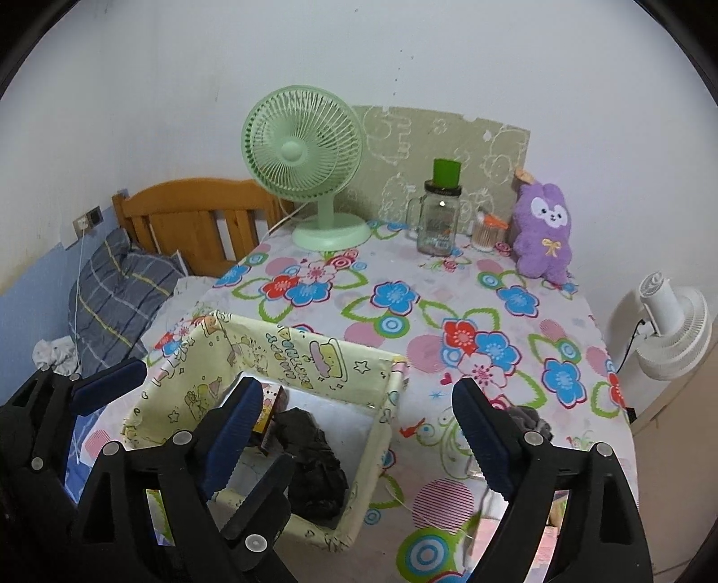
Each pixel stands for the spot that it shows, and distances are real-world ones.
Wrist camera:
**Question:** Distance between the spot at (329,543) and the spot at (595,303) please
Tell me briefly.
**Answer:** Looks like 87.2 centimetres.

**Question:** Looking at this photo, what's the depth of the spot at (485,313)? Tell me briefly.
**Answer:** About 39.7 centimetres.

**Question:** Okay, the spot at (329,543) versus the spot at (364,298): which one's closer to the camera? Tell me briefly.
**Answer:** The spot at (329,543) is closest.

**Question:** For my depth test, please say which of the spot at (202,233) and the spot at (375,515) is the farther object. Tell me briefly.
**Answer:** The spot at (202,233), by depth.

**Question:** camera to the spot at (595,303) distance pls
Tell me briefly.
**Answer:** 58.8 centimetres or so.

